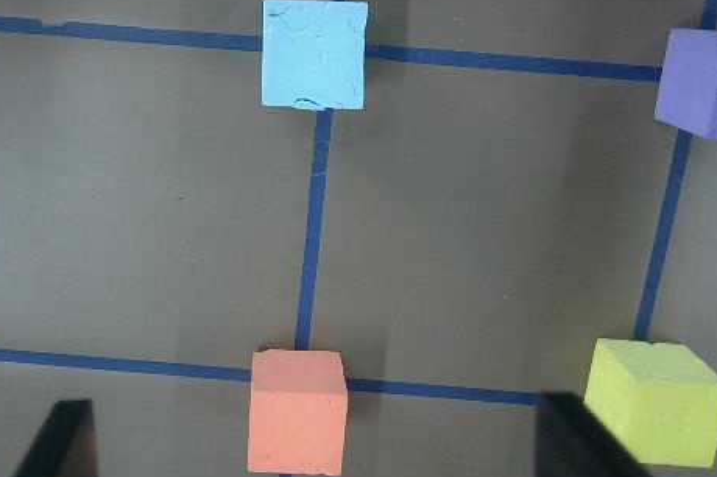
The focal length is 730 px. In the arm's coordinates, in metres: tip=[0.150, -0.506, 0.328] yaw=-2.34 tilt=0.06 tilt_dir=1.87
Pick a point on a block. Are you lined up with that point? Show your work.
Block: pixel (296, 385)
Spot straight below the gripper: (289, 157)
Gap right in the image ≈ 0.001 m
Gap up in the image ≈ -0.145 m
Image right, in the arm's axes = (cos(yaw), sin(yaw)) = (cos(-2.34), sin(-2.34)) = (-0.696, -0.718)
Image up, in the arm's axes = (-sin(yaw), cos(yaw)) = (0.718, -0.696)
Move = gap right × image right + gap up × image up = 0.001 × (-0.696, -0.718) + (-0.145) × (0.718, -0.696) = (-0.105, 0.100) m
Target = tip + move = (0.150, -0.506) + (-0.105, 0.100) = (0.045, -0.406) m
Length of the move = √((-0.105)² + 0.100²) = 0.145 m
Lined up (within 0.02 m)? 0.145 ≥ 0.02, so no
